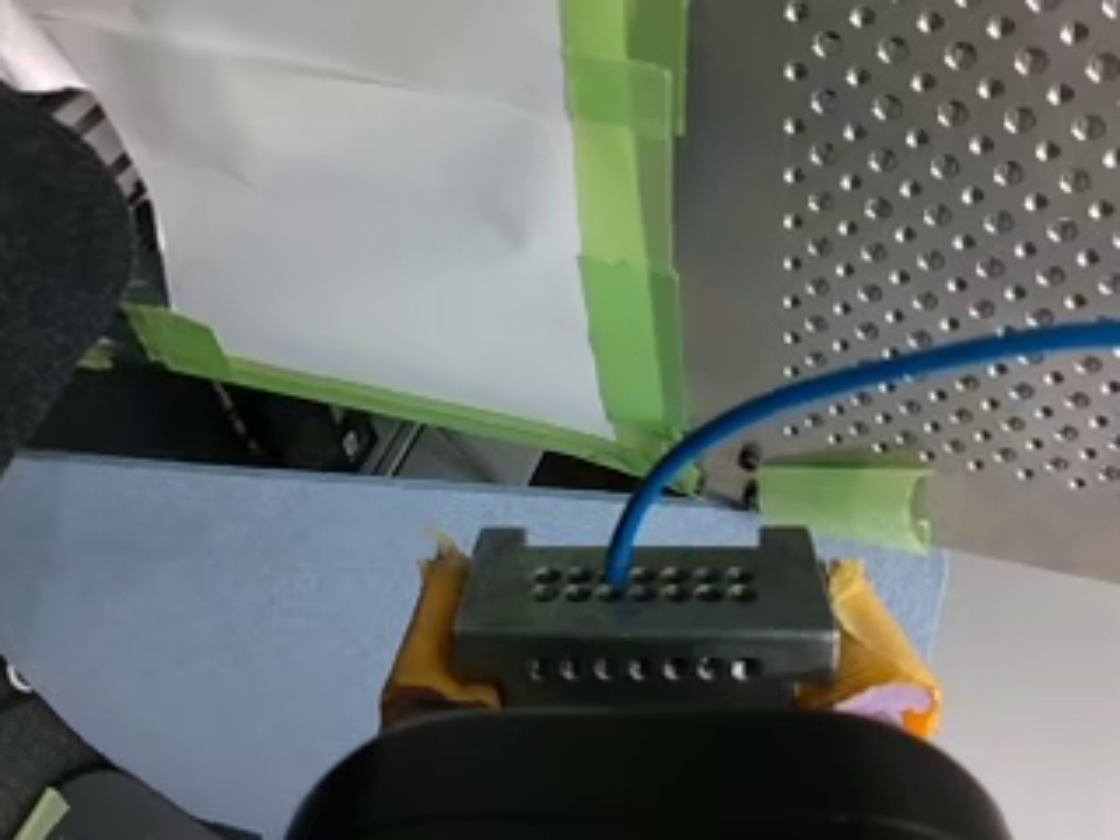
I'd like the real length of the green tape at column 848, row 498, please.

7.4 cm

